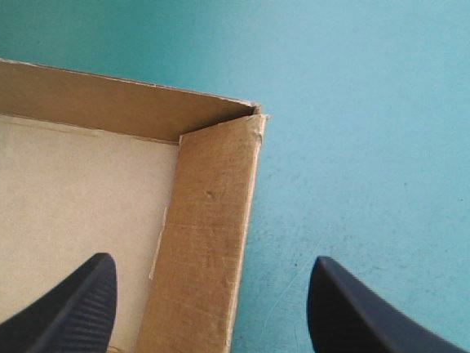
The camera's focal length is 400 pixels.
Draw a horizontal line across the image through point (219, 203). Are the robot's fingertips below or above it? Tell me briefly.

In the image, the robot's fingertips are below point (219, 203).

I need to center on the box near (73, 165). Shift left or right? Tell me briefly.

Left, judging by the image.

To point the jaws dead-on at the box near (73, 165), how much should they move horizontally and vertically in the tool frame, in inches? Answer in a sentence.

Shift 4.8in left and 1.8in down.

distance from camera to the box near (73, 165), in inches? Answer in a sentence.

I'd estimate 14.2in.

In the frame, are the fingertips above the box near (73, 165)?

No.

